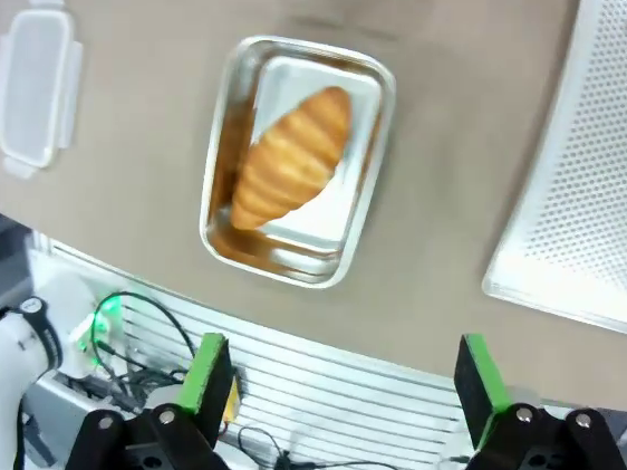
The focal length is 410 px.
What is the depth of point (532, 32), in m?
0.29
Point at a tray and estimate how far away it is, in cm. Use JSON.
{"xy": [590, 176], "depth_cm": 31.7}
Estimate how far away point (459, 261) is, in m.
0.36
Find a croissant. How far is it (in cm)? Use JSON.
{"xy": [295, 155], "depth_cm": 30.5}
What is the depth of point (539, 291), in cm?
35.9
